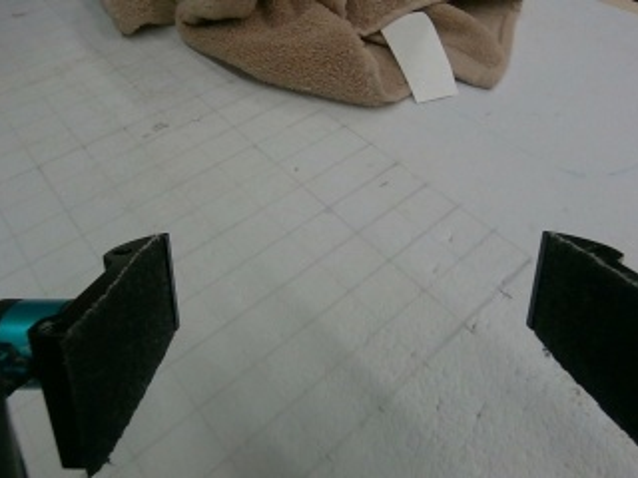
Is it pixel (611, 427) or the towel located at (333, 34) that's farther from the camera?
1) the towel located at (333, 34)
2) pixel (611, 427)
1)
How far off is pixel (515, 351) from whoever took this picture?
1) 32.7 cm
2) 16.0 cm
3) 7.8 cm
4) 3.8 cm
2)
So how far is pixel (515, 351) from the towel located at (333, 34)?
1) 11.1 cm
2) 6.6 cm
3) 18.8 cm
3)
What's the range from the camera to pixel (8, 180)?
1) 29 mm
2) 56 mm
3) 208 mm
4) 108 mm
3)
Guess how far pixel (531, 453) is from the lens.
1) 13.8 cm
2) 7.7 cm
1)
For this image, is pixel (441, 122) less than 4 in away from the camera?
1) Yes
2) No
2)
